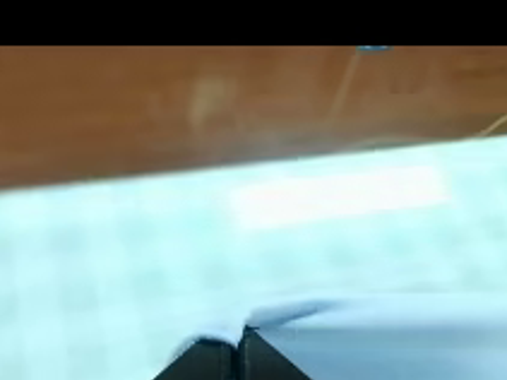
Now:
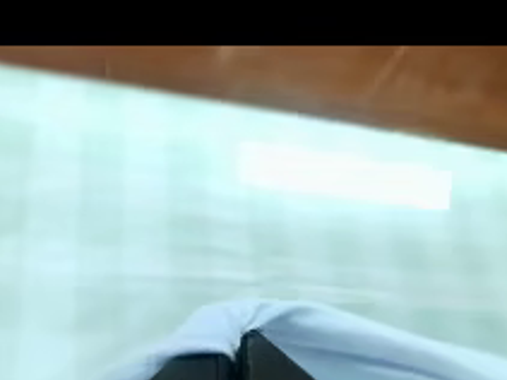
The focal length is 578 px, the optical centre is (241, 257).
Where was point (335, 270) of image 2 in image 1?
[283, 284]
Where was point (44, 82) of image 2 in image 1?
[10, 196]
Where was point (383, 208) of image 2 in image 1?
[316, 220]
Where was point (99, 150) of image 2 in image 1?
[65, 238]
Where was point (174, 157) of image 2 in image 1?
[128, 227]
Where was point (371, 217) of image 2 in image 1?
[307, 231]
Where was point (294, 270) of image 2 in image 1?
[248, 293]
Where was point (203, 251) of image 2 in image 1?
[167, 297]
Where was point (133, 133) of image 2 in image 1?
[90, 217]
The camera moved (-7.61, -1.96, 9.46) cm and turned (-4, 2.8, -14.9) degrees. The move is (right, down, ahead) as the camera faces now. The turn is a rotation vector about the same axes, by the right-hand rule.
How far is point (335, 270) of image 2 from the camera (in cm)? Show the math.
In image 1: (283, 284)
Lens distortion: small
With the camera's turn undone = (283, 284) rotated by (4, -2.8, 14.9) degrees = (252, 250)
Parallax in x = 252 - 335 = -83 px
Pixels from centre = 252 - 241 = 11 px
Depth = (focal length * move right - pixels from centre * move ahead) / parallax = (578 * (-7.61) - 11 * 9.46) / (-83) = (-4398.58 - 104.06) / (-83) = -4502.64 / (-83) = 54.2 cm
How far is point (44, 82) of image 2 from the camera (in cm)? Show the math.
In image 1: (10, 196)
Lens distortion: small
With the camera's turn undone = (10, 196) rotated by (4, -2.8, 14.9) degrees = (3, 90)
Parallax in x = 3 - 44 = -41 px
Pixels from centre = 3 - 241 = -238 px
Depth = (focal length * move right - pixels from centre * move ahead) / parallax = (578 * (-7.61) - (-238) * 9.46) / (-41) = (-4398.58 - (-2251.48)) / (-41) = -2147.1 / (-41) = 52.4 cm
